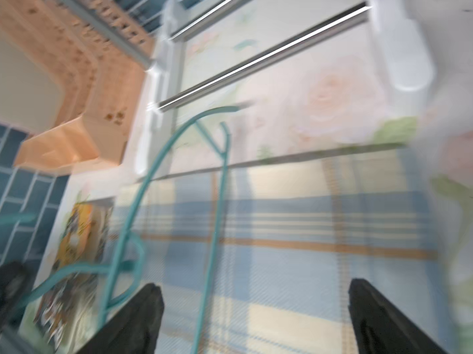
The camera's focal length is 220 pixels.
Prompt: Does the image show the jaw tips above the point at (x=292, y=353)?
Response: yes

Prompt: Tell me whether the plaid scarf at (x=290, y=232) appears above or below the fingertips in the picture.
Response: above

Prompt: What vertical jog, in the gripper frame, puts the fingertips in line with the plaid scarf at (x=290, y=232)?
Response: down by 7.3 cm

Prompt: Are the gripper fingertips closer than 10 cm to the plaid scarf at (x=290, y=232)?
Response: no

